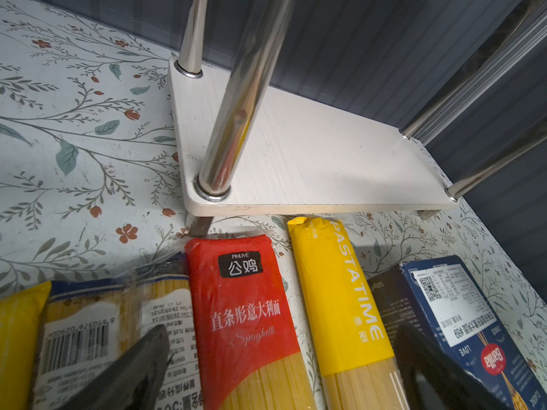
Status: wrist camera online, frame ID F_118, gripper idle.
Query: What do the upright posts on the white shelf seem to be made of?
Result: They look like shiny, polished metal.
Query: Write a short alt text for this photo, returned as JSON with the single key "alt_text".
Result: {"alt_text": "Packs of pasta lying on a floral-patterned surface in front of a low white shelf with shiny posts"}
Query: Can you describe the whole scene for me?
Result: Several packages, including packs of spaghetti in red and yellow wrapping, lie on a surface covered with a floral and leaf pattern. Behind them is a low white shelf with shiny posts, and a dark ridged panel fills the background. Dark, blurry gripper parts show along the bottom edge.
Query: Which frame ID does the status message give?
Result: F_118
Query: Work out how much farther the surface at [131, 152] lies from the camera than the red bag at [244, 312] does.
Result: 2.9 inches.
